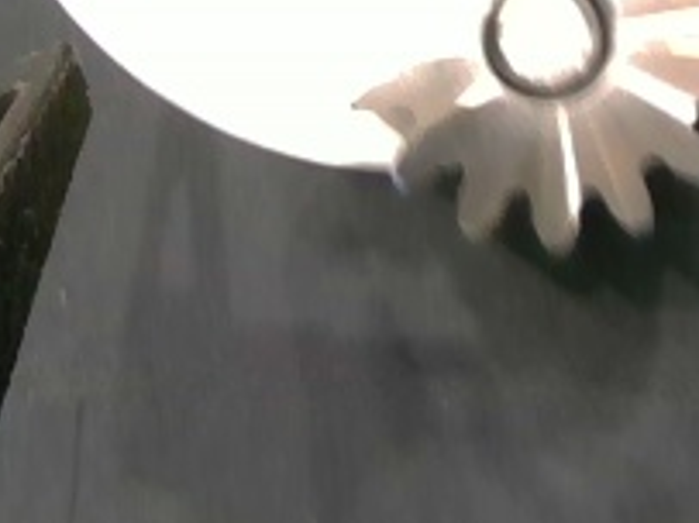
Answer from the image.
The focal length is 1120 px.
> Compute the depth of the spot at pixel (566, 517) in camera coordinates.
roughly 0.179 m
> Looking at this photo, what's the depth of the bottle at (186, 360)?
I can't tell, because I don't see any bottle.
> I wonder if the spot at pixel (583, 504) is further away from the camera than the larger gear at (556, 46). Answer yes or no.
yes
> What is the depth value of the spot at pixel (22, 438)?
roughly 0.185 m
